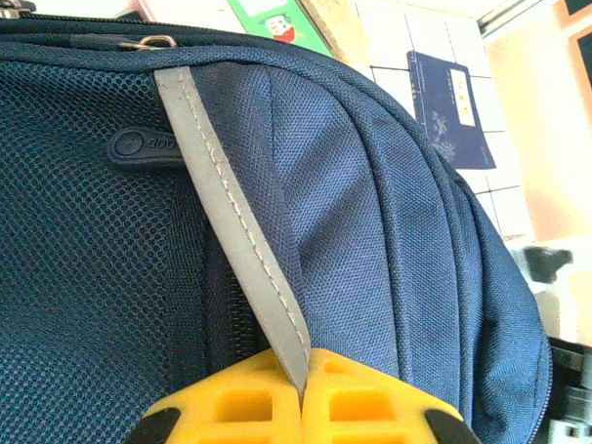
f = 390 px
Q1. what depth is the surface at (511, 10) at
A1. around 70.2 centimeters

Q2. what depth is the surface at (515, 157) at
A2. around 71.6 centimeters

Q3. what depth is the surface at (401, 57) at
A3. around 57.4 centimeters

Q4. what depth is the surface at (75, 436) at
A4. around 10.1 centimeters

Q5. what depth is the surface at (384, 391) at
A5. around 7.0 centimeters

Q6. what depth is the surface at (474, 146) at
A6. around 59.9 centimeters

